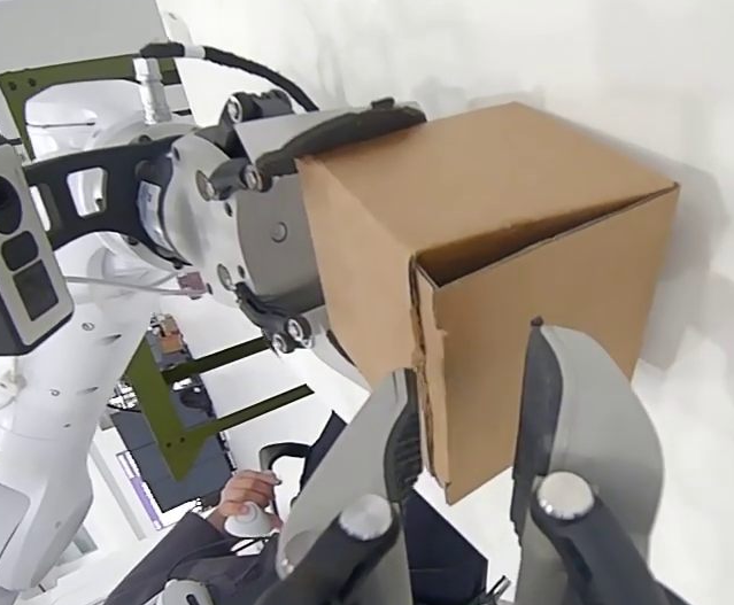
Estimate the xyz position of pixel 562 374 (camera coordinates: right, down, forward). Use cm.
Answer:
(3.4, 1.2, 9.3)

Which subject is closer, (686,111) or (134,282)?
(686,111)

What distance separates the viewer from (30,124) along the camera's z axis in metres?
0.340

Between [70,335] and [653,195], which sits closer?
[653,195]

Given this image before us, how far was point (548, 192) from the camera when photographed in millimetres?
143

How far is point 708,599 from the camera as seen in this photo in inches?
7.50

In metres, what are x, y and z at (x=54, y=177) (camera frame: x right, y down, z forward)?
(-0.125, -0.050, 0.254)

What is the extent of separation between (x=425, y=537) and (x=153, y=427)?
1.835 ft

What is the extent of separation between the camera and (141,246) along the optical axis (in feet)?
0.966

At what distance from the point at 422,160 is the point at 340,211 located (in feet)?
0.092

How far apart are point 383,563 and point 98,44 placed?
1.797 m

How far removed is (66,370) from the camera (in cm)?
37.1

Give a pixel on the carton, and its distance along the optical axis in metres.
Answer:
(501, 180), 0.150 metres

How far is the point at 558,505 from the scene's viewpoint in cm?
7.6

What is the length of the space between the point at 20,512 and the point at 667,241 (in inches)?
18.20

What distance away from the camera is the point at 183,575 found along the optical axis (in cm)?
90.5

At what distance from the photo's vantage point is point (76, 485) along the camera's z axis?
436mm

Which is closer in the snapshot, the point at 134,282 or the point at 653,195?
the point at 653,195
